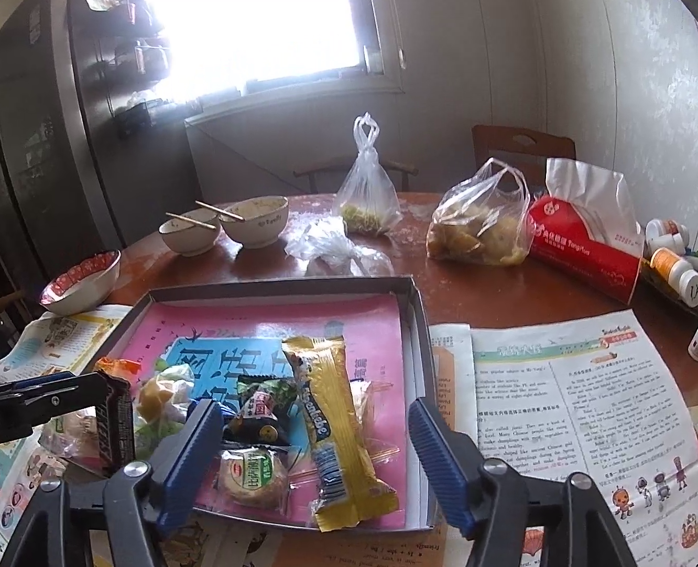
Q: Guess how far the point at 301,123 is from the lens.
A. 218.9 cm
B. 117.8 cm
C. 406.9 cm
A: B
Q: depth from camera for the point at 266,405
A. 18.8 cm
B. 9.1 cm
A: A
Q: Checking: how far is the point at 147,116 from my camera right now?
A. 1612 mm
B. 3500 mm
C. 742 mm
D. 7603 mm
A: C
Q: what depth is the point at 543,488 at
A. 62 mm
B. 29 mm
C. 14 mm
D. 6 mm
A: A
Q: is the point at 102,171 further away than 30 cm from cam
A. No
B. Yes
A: B
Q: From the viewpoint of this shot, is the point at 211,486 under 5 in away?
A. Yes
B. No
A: B
